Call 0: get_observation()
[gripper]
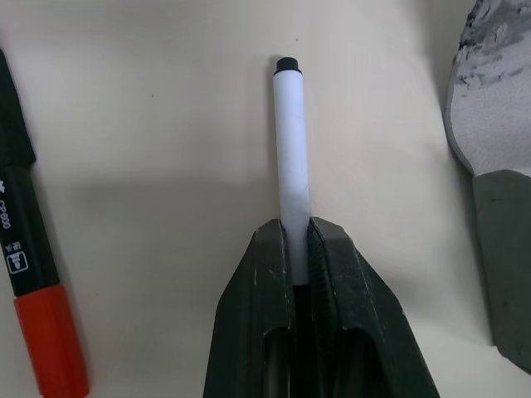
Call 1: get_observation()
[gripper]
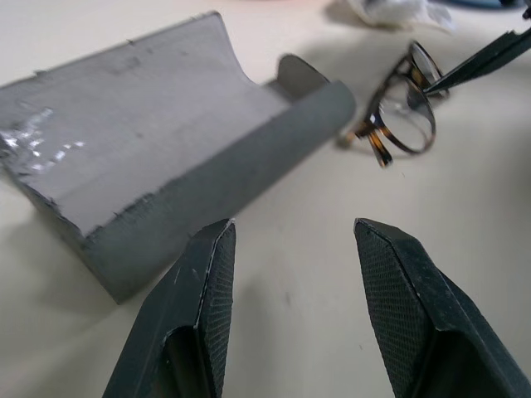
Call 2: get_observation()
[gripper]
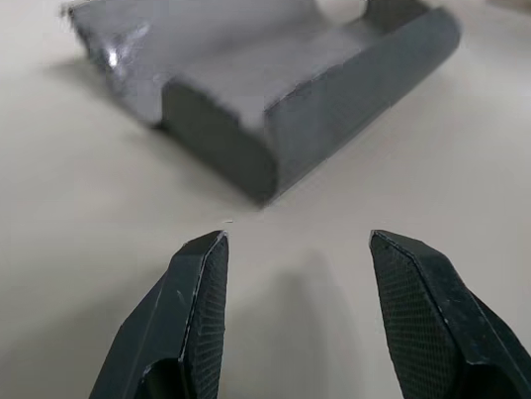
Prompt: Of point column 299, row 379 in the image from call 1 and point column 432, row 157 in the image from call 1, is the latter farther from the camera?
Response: yes

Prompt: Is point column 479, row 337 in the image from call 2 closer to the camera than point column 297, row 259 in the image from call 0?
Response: yes

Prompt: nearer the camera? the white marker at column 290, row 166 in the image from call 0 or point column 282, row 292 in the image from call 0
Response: point column 282, row 292 in the image from call 0

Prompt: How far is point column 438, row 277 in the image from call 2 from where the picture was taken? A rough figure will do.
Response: 72 millimetres

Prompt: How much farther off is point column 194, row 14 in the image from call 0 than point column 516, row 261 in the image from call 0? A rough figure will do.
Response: 26 millimetres

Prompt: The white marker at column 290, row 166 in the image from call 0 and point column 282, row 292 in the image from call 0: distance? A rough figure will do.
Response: 43 millimetres

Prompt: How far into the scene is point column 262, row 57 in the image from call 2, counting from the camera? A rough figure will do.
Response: 212 millimetres

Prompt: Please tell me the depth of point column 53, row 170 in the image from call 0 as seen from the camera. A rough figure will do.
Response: 106 millimetres

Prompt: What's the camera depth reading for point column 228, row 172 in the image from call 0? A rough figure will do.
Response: 105 millimetres

